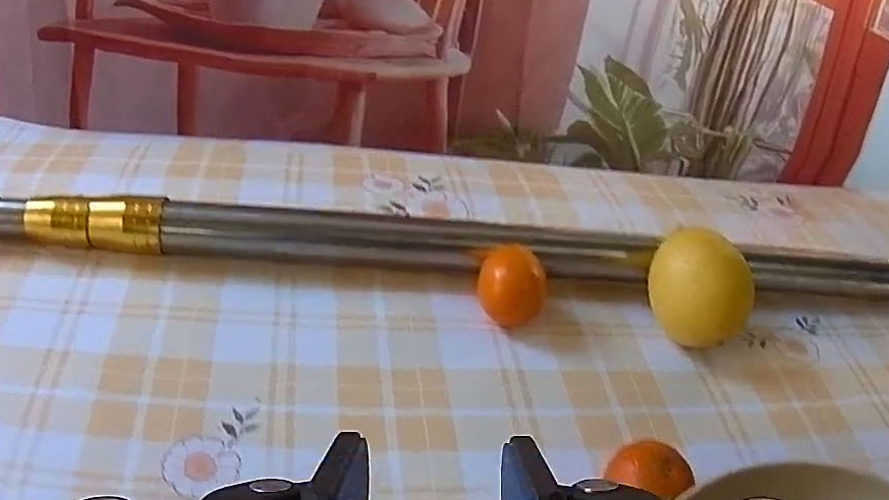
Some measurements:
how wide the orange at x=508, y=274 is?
3.4 cm
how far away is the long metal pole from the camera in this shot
36.9 cm
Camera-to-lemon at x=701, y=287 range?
35.8 cm
